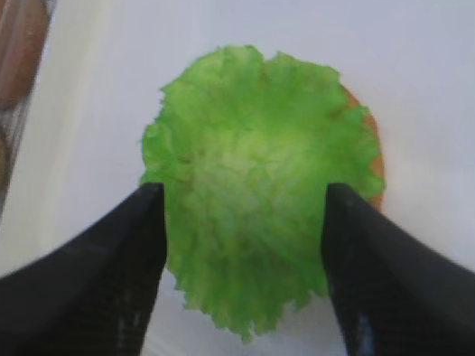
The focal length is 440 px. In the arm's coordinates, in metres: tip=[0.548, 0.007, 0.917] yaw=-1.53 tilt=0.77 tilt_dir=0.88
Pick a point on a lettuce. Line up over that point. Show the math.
Lettuce: at (256, 184)
Spot straight below the gripper: (301, 208)
Gap right in the image: about -0.014 m
Gap up in the image: about 0.008 m
Image right, in the arm's axes = (cos(yaw), sin(yaw)) = (cos(-1.53), sin(-1.53)) = (0.041, -0.999)
Image up, in the arm's axes = (-sin(yaw), cos(yaw)) = (0.999, 0.041)
Move = gap right * image right + gap up * image up = -0.014 * (0.041, -0.999) + 0.008 * (0.999, 0.041) = (0.007, 0.014) m
New position = tip + move = (0.548, 0.007) + (0.007, 0.014) = (0.555, 0.021) m
Length of the move = sqrt(0.007^2 + 0.014^2) = 0.016 m
Lined up before moving (within 0.02 m)? 0.016 < 0.02, so yes
